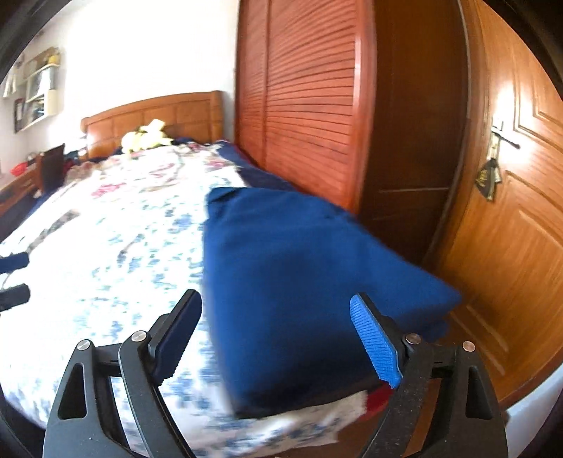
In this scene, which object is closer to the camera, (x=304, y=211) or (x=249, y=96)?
(x=304, y=211)

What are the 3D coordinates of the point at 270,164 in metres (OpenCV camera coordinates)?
(-0.030, -0.333, 1.004)

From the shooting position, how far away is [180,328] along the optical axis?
3.26 inches

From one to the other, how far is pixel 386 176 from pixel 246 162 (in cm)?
79.3

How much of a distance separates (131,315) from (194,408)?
0.195 meters

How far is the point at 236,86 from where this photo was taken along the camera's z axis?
1.376 metres

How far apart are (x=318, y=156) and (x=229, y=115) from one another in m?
1.637

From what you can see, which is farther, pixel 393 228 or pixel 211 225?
pixel 393 228

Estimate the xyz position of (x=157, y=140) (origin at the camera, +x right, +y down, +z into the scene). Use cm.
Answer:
(-95.7, -75.0, 143.6)

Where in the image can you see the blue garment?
(299,282)

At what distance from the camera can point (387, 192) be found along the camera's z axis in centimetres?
50.2

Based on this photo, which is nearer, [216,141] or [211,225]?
[211,225]

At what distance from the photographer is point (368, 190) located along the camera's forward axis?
47.3 centimetres

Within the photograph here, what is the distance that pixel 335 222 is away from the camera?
0.275m

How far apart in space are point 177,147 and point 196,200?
110.0cm

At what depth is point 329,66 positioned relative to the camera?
0.432 metres

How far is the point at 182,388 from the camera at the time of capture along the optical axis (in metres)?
0.195

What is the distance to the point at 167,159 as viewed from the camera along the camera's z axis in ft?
4.341
